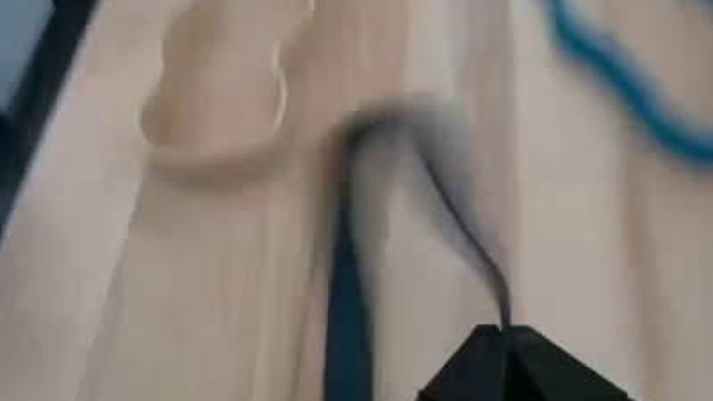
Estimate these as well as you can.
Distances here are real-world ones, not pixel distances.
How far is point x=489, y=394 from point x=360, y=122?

16.6 centimetres

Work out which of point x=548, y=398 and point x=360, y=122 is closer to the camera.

point x=548, y=398

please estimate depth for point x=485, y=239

19.5 centimetres

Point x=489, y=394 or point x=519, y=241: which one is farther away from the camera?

point x=519, y=241

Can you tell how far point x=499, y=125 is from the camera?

21.9 centimetres

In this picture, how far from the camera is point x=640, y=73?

22.3 centimetres

